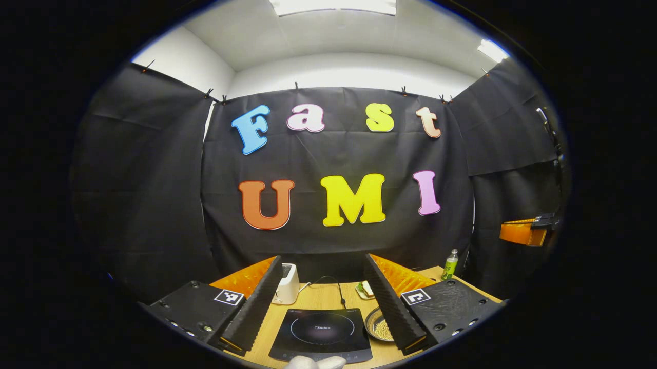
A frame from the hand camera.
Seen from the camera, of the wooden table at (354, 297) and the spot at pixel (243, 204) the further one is the spot at pixel (243, 204).
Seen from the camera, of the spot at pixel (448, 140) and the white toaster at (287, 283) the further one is the spot at pixel (448, 140).
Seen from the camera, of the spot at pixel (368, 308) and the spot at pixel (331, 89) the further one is the spot at pixel (331, 89).
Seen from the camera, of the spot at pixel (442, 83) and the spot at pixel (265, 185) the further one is the spot at pixel (442, 83).
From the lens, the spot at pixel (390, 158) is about 34 inches away.
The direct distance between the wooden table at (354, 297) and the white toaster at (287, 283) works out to 12 inches.
